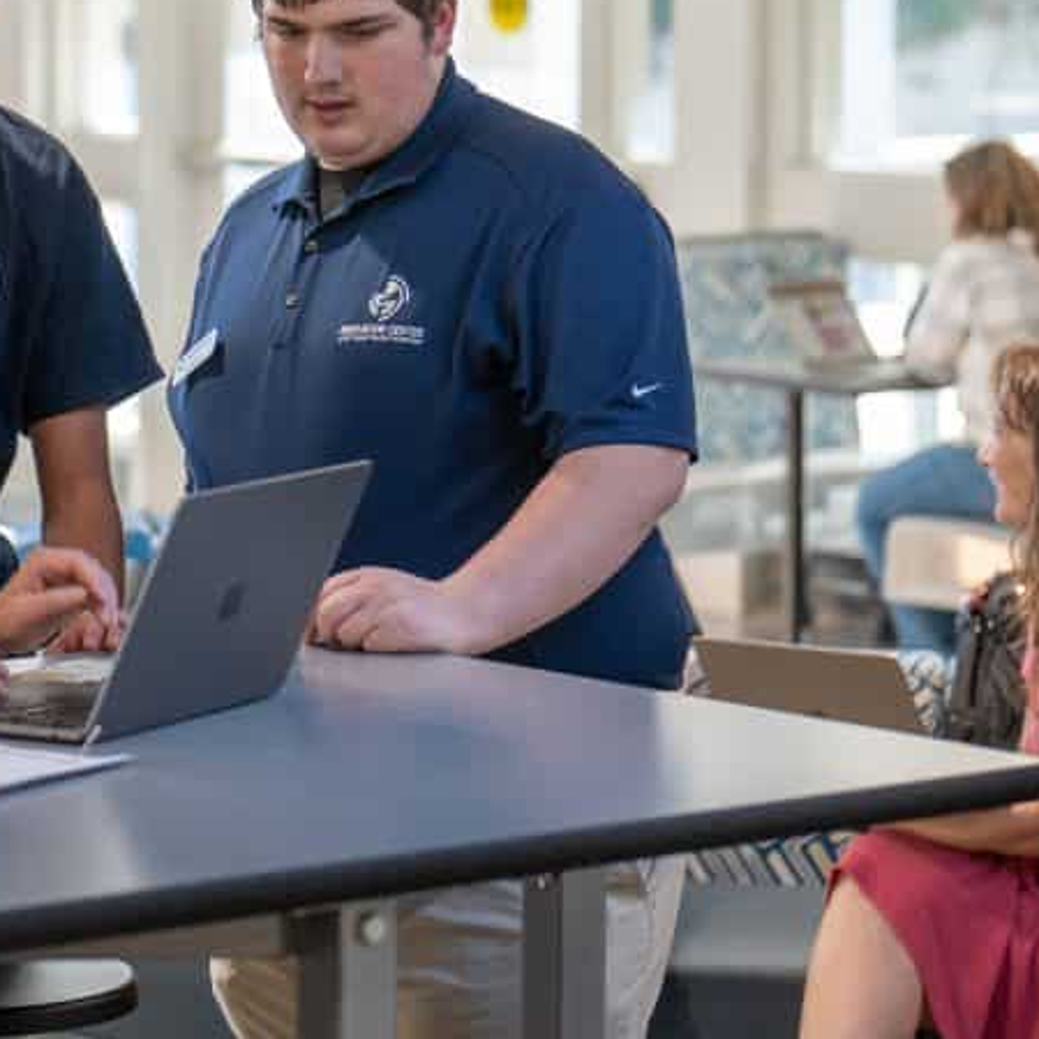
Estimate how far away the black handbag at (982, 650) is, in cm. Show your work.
Edges: (1011, 573), (977, 745)
Actual size ≈ 26.6 cm
Apparent size = √((1011 - 977)² + (745 - 573)²) = 175 px
Focal length ≈ 3500 px
Distance from the camera = focal length · actual size / apparent size = 3500 · 26.6 / 175 = 532.0 cm
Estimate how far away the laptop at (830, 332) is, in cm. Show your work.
Edges: (771, 288), (901, 383)
Actual size ≈ 40.1 cm
Apparent size = √((901 - 771)² + (383 - 288)²) = 161 px
Distance from the camera = focal length · actual size / apparent size = 3500 · 40.1 / 161 = 871.7 cm
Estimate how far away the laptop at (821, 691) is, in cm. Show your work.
Edges: (690, 661), (917, 694)
Actual size ≈ 28.6 cm
Apparent size = √((917 - 690)² + (694 - 661)²) = 229 px
Distance from the camera = focal length · actual size / apparent size = 3500 · 28.6 / 229 = 437.1 cm
